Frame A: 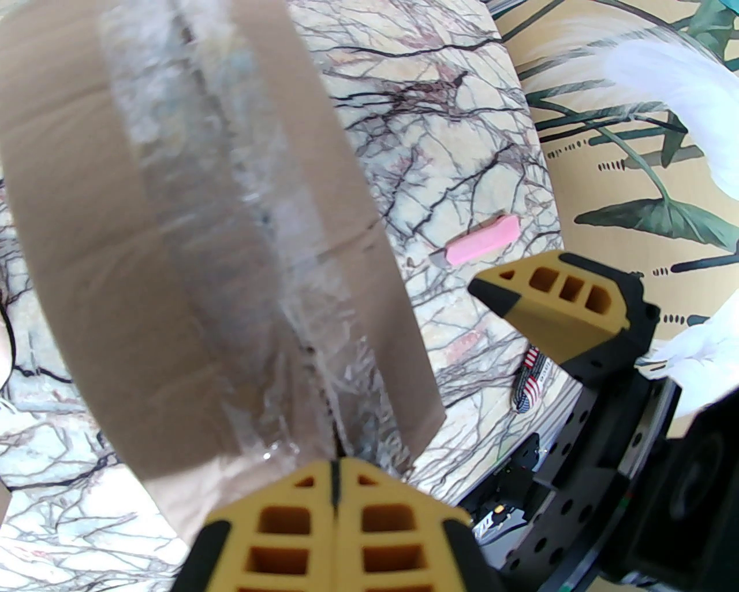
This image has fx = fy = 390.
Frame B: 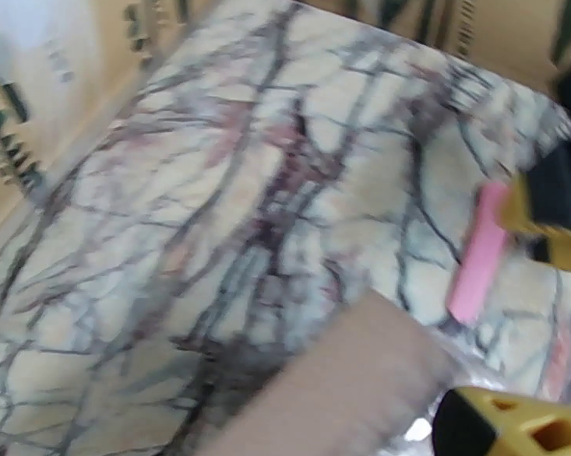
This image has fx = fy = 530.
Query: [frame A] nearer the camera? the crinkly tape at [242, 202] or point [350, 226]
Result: the crinkly tape at [242, 202]
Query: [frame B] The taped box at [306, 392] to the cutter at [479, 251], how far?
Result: 27.7 cm
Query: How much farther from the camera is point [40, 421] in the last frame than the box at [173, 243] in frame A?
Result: 25.9 cm
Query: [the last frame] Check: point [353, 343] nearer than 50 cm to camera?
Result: yes
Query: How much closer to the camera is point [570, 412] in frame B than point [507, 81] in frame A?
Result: 42.1 cm
